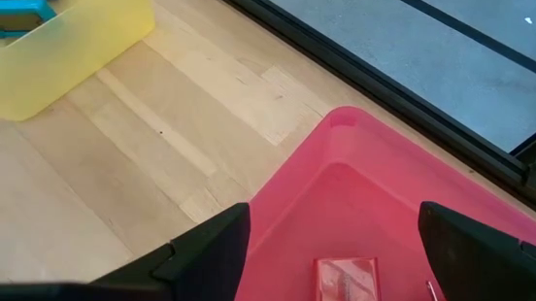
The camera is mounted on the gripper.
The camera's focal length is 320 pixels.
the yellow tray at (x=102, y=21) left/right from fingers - left 0.200m
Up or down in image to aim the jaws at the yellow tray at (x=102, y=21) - up
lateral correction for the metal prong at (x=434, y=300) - right 0.083m
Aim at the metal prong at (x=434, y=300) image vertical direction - down
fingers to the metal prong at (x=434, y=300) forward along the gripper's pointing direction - 0.088m
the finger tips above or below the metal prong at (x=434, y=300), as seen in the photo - above
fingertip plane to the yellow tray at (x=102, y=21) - 0.216m
